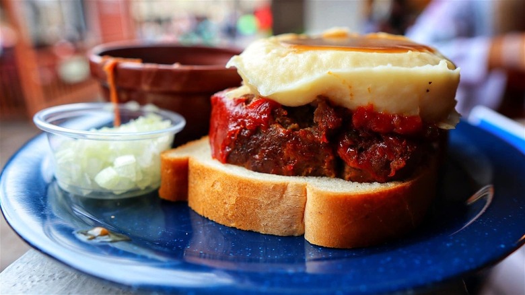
I want to know how far the meatloaf sandwich is from the camera.
A: 46.7cm
B: 12.2cm
C: 6.2cm
D: 23.9cm
D

Estimate the camera's range to the chopped onion.
A: 15.7cm
B: 81.7cm
C: 27.2cm
D: 47.1cm
C

So how far is the chopped onion near <114, 159> from the meatloaf sandwich near <323, 140>?
A: 10.6cm
B: 5.4cm
C: 2.8cm
D: 20.7cm
A

